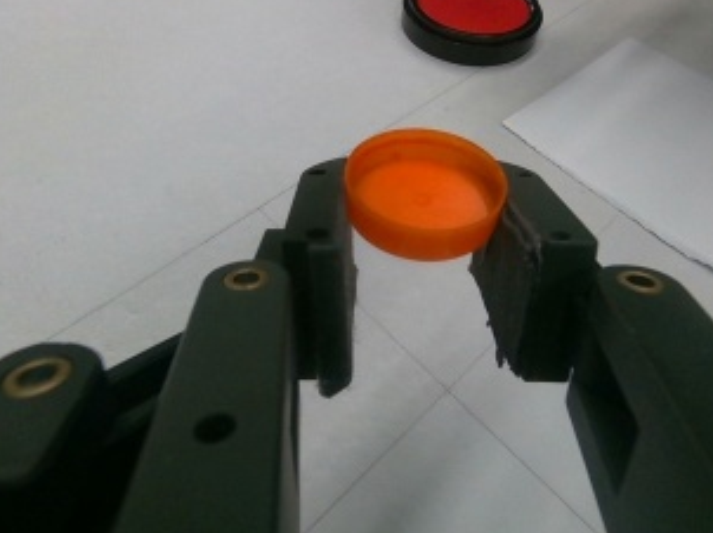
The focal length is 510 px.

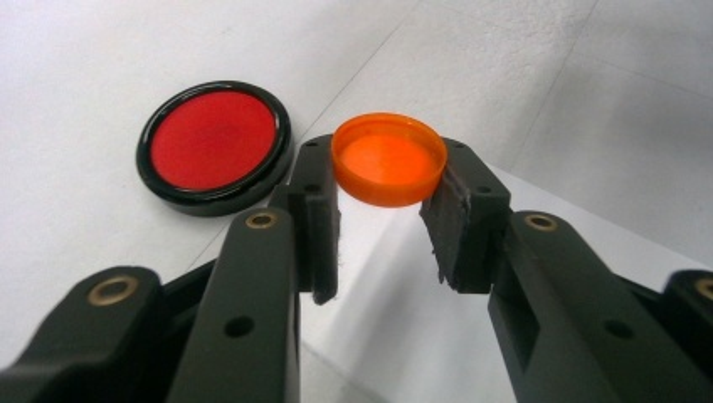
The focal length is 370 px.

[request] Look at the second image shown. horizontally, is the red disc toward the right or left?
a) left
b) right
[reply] a)
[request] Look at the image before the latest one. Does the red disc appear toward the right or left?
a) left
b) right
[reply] b)
